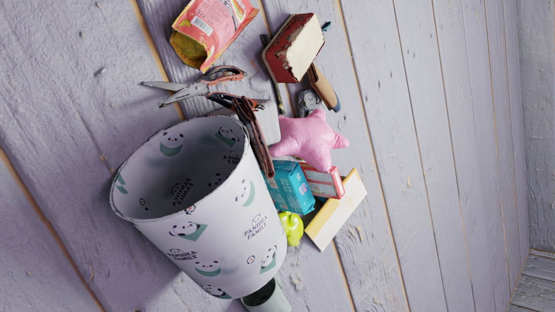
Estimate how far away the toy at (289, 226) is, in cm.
104.9
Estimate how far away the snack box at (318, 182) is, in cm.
99.8
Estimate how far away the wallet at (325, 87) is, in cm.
107.9
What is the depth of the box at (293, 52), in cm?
97.0
